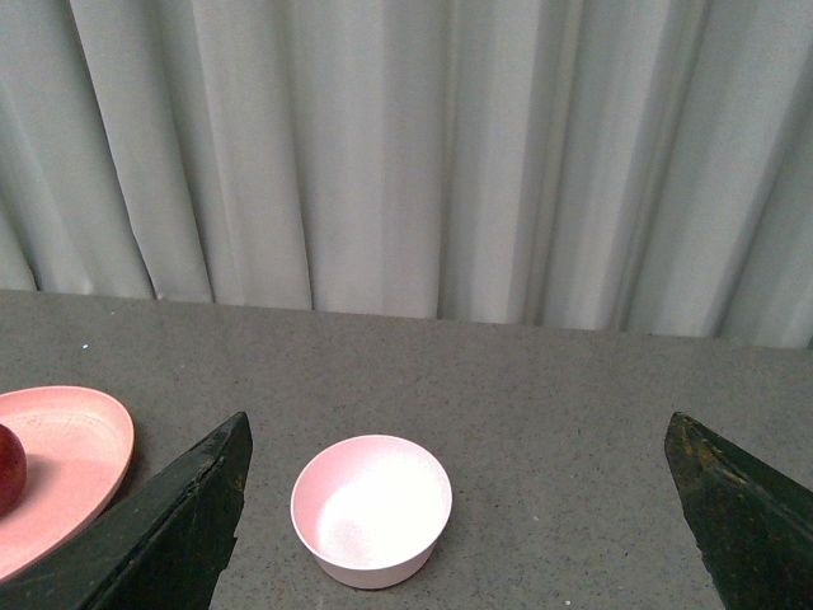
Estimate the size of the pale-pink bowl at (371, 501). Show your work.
Actual span: about 12.5 cm
Edge pixels: (331, 575), (404, 440)
Span in pixels = sqrt((404 - 331)^2 + (575 - 440)^2) = 153 px
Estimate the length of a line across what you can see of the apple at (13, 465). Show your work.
Actual span: about 6.1 cm
Edge pixels: (13, 432), (13, 505)
Span in pixels = 505 - 432 = 73 px
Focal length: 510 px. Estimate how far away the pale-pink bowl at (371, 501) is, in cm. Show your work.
Distance from the camera = focal length * actual span / span in pixels = 510 * 12.5 / 153 = 41.7 cm
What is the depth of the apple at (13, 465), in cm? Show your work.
Distance from the camera = focal length * actual span / span in pixels = 510 * 6.1 / 73 = 42.6 cm
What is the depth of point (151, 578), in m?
0.068
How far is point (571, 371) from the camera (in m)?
0.599
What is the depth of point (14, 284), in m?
0.752
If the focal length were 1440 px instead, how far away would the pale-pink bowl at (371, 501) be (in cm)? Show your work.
Distance from the camera = focal length * actual span / span in pixels = 1440 * 12.5 / 153 = 117.6 cm
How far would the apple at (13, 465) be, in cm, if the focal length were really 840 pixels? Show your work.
Distance from the camera = focal length * actual span / span in pixels = 840 * 6.1 / 73 = 70.2 cm
